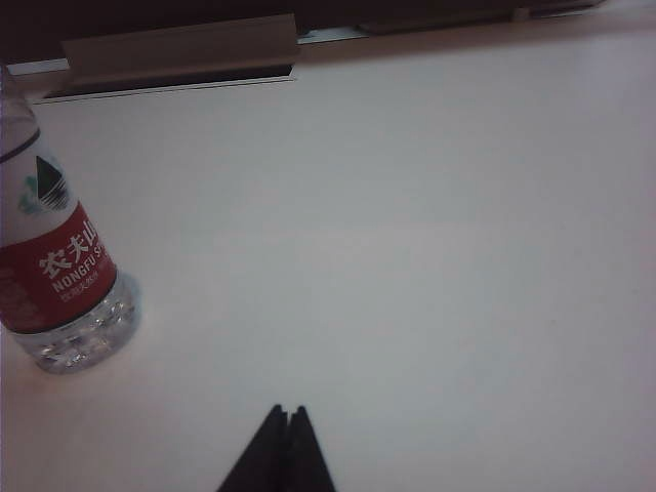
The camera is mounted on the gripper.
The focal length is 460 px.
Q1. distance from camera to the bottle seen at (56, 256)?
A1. The bottle seen at (56, 256) appears at a camera distance of 231 millimetres.

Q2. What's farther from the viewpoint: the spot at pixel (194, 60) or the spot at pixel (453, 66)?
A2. Out of the spot at pixel (194, 60) and the spot at pixel (453, 66), the one further from the camera is the spot at pixel (194, 60).

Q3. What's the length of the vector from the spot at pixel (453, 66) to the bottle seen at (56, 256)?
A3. In the real scene, the spot at pixel (453, 66) and the bottle seen at (56, 256) are separated by 496 millimetres, point to point.

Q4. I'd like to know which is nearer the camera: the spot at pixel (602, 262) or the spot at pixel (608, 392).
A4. Between the spot at pixel (602, 262) and the spot at pixel (608, 392), the one closer to the camera is the spot at pixel (608, 392).

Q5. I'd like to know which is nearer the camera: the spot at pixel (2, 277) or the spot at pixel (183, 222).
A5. Comparing the spot at pixel (2, 277) and the spot at pixel (183, 222), the smaller distance from the camera belongs to the spot at pixel (2, 277).

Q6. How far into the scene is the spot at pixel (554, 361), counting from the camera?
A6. The spot at pixel (554, 361) lies at roughly 233 millimetres from the camera.

